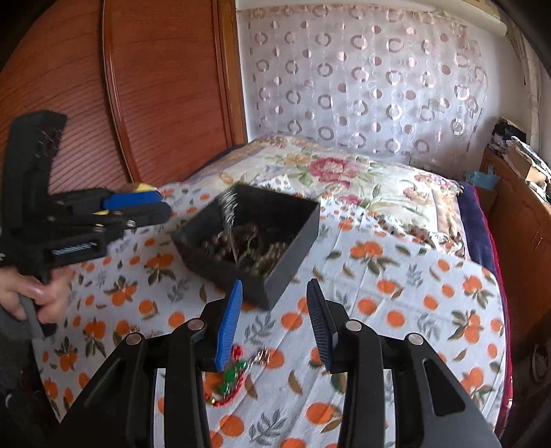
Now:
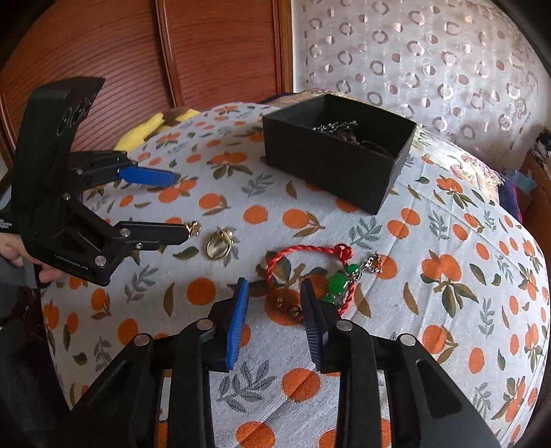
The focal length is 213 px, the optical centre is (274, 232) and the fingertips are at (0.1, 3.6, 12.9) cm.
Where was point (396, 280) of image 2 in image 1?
[282, 369]
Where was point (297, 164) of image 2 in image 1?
[204, 272]
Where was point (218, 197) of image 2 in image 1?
[151, 303]
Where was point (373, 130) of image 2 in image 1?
[279, 214]
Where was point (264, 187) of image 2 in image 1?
[183, 293]
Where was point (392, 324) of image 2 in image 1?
[276, 404]
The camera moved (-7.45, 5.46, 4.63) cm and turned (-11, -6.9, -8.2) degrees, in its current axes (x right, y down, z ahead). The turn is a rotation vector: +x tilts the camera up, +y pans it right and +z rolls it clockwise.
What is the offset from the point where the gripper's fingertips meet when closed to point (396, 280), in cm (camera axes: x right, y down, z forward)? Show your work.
Same point in image 1: (282, 369)
Lens distortion: too large to triangulate
Depth by eye ≈ 13.1 cm
Right of the camera ≈ 8.7 cm
Down from the camera ≈ 3.4 cm
Offset = (right, down, depth) - fingertips = (8.7, 3.4, 13.1) - (0.1, 3.6, 12.9) = (8.6, -0.2, 0.2) cm
Would closing now pinch that exact spot? no
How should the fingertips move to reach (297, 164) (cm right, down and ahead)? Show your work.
Same point in image 1: (204, 272)
Lens distortion: too large to triangulate
Depth by eye ≈ 19.1 cm
Right of the camera ≈ 2.2 cm
Down from the camera ≈ -6.4 cm
Offset = (right, down, depth) - fingertips = (2.2, -6.4, 19.1) - (0.1, 3.6, 12.9) = (2.1, -10.0, 6.2) cm
Would closing now pinch that exact spot? no
